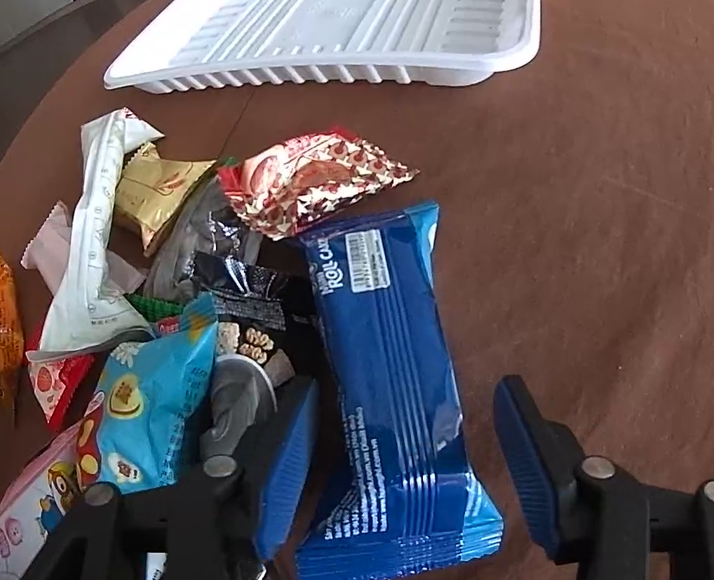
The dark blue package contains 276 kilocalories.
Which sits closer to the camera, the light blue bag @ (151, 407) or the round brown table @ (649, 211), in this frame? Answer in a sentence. The light blue bag @ (151, 407) and the round brown table @ (649, 211) differ in depth, and the closer of them is the light blue bag.
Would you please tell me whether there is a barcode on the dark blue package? Yes, there is a barcode on the dark blue package.
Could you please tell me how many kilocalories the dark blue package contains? The dark blue package contains 276 kilocalories.
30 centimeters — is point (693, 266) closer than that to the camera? Yes
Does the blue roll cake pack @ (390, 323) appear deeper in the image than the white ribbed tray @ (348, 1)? No
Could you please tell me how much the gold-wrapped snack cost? I'm sorry, but the photo doesn't show what the gold-wrapped snack cost, so I can't tell.
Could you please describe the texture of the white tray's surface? The white tray has a ribbed surface with raised ridges.
